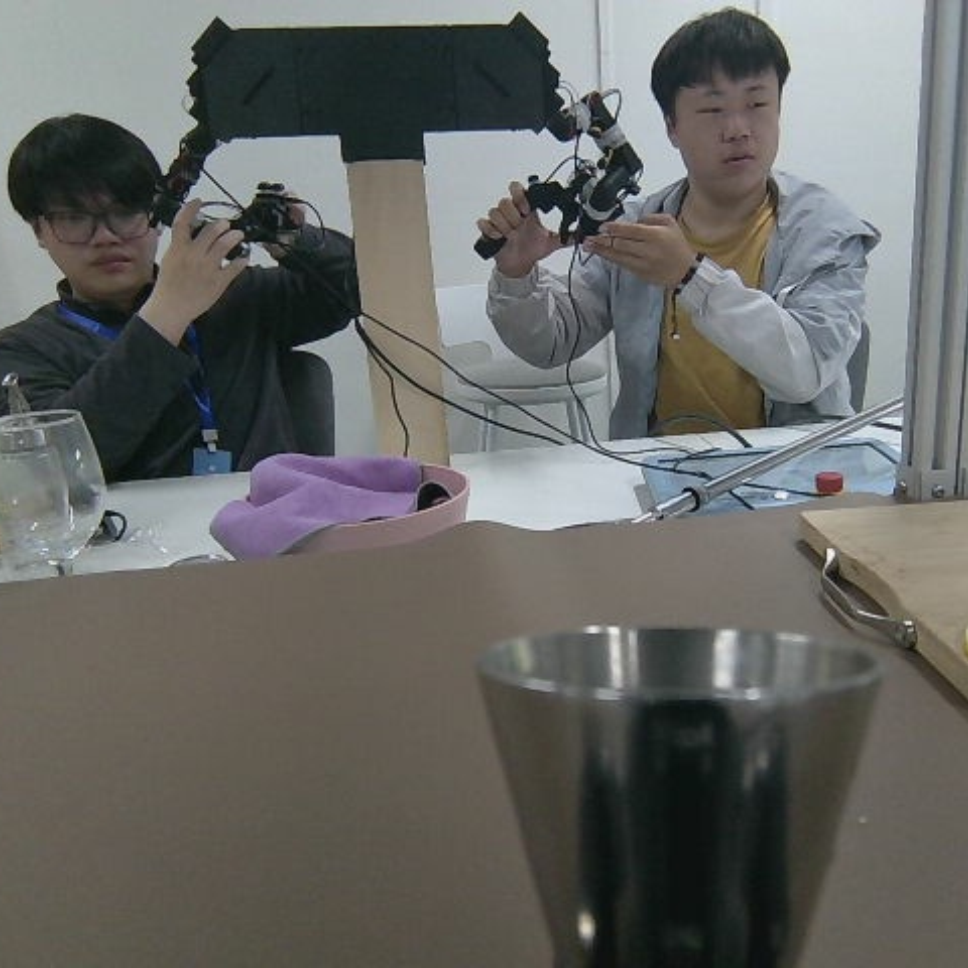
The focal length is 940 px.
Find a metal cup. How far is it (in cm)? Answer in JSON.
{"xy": [678, 761], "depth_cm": 17.6}
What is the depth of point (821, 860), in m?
0.202
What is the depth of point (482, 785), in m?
0.372
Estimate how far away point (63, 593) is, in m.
0.590
